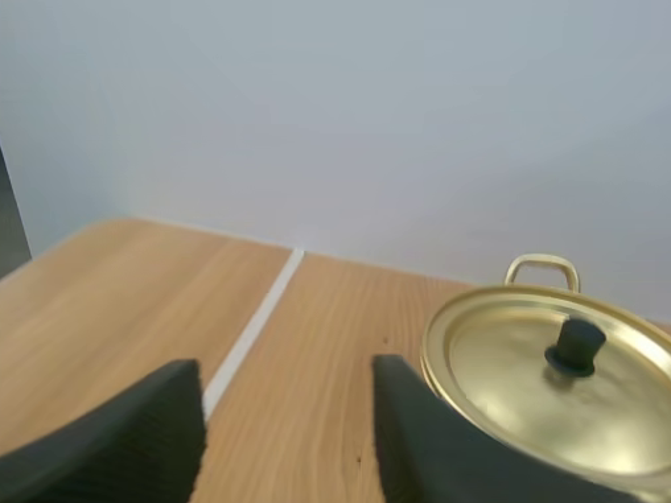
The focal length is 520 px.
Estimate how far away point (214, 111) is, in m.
0.484
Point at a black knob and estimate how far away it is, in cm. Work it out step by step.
Position in the image: (573, 346)
Opposite edges: (561, 373), (593, 323)
Apparent size = √((593 - 561)² + (373 - 323)²) = 59 px
Physical size ≈ 3.3 cm
Distance = focal length · physical size / apparent size = 520 · 3.3 / 59 = 29.1 cm
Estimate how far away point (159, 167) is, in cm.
53.0
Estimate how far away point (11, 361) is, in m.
0.357
